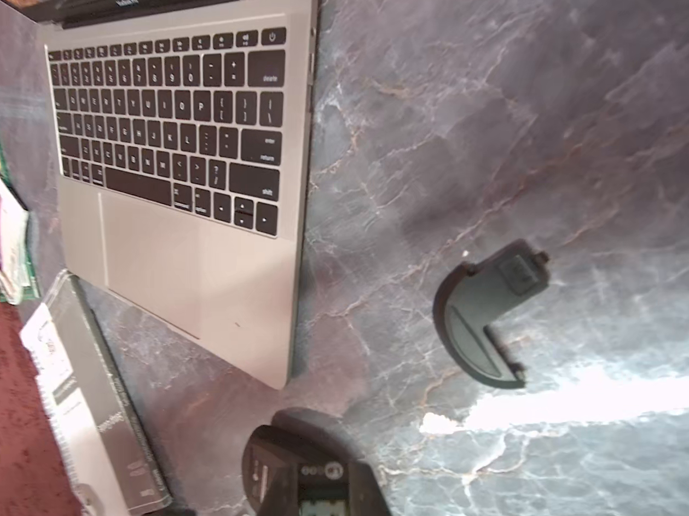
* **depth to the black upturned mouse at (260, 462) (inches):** 9.1
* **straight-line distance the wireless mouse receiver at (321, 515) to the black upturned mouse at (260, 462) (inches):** 6.7
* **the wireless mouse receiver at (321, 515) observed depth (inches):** 3.3
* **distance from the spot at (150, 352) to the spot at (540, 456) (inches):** 12.5
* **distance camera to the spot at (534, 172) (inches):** 6.0
